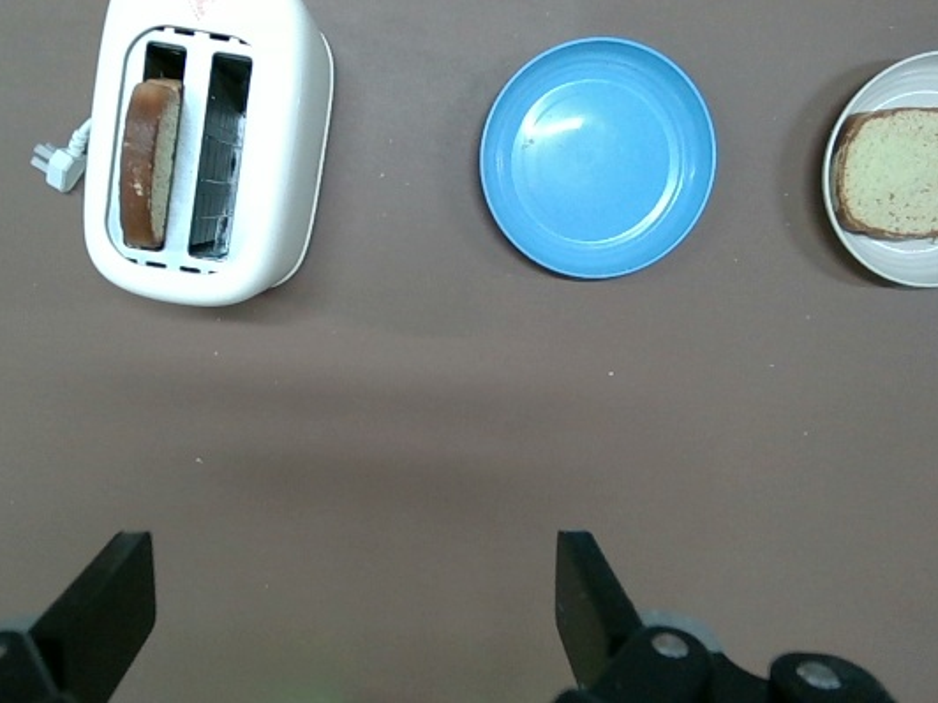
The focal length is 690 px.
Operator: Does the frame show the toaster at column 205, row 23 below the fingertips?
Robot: no
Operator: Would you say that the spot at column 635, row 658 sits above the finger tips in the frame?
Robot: no
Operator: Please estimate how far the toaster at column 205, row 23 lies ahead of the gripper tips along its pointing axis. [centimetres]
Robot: 27.3 cm
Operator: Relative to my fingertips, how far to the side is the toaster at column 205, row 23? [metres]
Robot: left by 0.111 m
